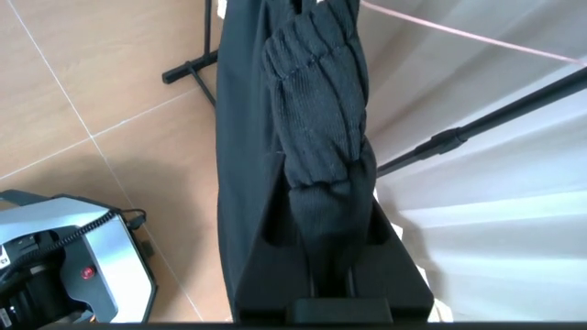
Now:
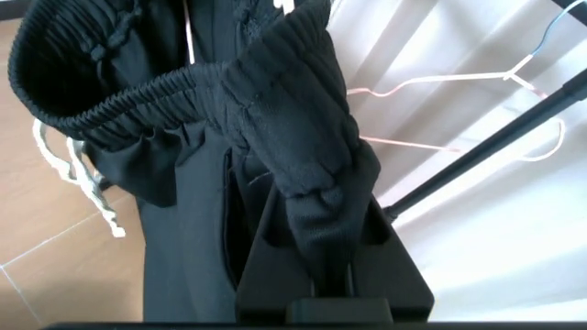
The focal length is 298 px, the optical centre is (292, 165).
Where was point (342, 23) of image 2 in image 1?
out of view
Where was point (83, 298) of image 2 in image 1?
[153, 175]
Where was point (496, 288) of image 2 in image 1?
[561, 241]
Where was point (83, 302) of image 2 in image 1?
[153, 178]
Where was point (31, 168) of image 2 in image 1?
[110, 52]
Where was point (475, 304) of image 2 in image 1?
[528, 253]
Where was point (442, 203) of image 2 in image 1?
[525, 138]
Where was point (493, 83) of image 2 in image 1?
out of view
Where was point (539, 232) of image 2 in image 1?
out of view
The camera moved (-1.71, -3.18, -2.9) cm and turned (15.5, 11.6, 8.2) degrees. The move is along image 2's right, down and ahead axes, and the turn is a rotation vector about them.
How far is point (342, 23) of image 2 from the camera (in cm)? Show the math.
In image 1: out of view, so can't triangulate
Depth by eye ≈ 68.7 cm
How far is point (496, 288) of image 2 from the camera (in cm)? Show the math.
In image 1: (561, 241)
Lens distortion: small
With the camera's turn undone = (561, 241) rotated by (-15.5, -11.6, -8.2) degrees = (497, 281)
Shift in y = 281 − 288 = -7 px, too small to triangulate
Depth by eye ≈ 77.0 cm
